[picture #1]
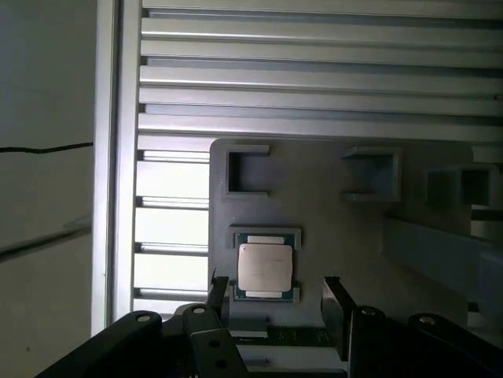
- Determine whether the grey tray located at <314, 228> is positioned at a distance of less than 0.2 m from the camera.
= no
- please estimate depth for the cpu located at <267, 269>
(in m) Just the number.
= 0.243
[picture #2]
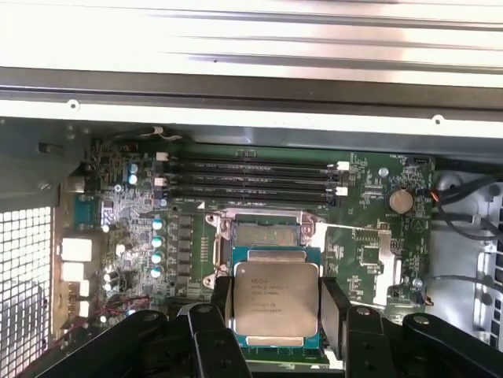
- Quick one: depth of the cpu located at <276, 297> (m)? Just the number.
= 0.155
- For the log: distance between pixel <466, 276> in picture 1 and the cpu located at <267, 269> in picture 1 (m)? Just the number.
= 0.133
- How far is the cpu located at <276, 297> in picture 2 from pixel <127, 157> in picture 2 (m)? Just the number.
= 0.185
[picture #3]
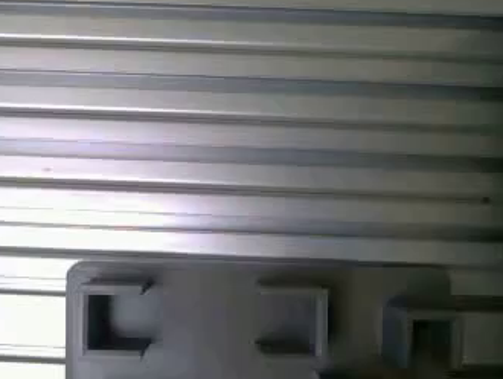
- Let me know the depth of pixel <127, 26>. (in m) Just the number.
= 0.348
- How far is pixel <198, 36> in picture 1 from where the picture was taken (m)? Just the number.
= 0.259
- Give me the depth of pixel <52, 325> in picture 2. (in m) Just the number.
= 0.241
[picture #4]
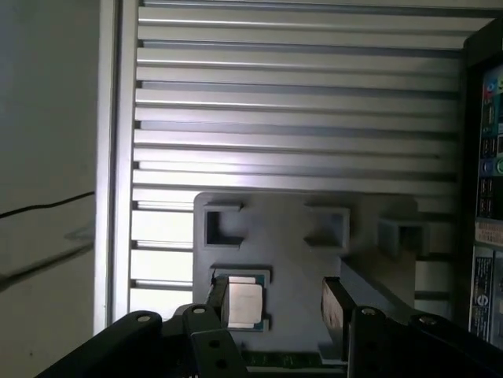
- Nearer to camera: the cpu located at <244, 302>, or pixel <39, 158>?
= cpu located at <244, 302>
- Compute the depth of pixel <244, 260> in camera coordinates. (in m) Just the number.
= 0.302
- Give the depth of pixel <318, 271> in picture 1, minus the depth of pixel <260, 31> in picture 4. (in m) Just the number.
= -0.044
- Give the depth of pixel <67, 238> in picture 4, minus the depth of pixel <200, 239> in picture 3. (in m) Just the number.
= 0.824
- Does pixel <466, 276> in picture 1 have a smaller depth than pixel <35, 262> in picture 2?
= yes
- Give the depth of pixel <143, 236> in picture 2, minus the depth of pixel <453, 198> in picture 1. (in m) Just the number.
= 0.050
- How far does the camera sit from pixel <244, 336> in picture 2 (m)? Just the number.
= 0.157
